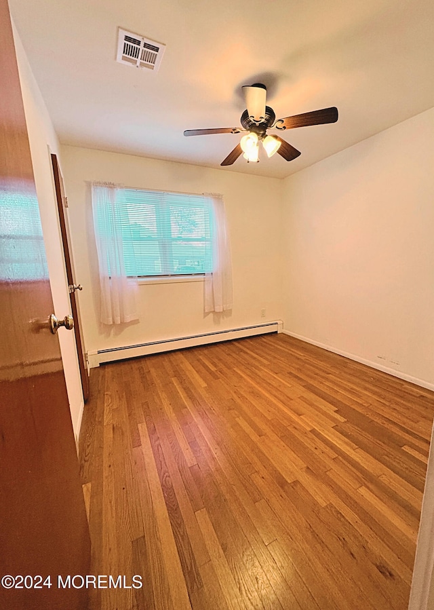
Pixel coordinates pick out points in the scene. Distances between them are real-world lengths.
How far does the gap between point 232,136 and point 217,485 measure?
293 cm

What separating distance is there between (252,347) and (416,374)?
1.79 meters

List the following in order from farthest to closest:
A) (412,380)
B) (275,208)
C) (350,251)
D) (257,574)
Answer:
(275,208) > (350,251) > (412,380) > (257,574)

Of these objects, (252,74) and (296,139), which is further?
(296,139)

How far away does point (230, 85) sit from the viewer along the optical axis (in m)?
1.73

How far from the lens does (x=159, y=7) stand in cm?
120

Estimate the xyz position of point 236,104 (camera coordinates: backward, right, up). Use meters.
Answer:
(-1.95, 0.16, 1.64)

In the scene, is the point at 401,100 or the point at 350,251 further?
the point at 350,251

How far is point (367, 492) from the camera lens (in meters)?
1.23

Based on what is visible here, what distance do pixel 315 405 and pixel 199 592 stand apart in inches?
56.6

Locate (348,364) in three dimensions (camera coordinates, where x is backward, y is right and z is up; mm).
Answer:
(-2746, 1520, -691)

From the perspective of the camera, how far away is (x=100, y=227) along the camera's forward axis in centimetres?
272

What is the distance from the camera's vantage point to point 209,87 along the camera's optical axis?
1.74 m

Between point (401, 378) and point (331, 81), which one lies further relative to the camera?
point (401, 378)

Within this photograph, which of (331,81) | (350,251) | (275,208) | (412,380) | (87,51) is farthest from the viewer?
(275,208)

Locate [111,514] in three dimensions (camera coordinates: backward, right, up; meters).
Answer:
(-1.17, -0.52, -1.03)

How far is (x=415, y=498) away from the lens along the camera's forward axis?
1195 mm

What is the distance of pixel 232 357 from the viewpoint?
10.0 ft

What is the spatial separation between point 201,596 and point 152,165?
3569 mm

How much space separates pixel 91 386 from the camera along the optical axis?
2428 mm

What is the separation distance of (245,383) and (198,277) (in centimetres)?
163

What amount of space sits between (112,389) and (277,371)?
1724 millimetres

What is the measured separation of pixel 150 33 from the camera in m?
1.33
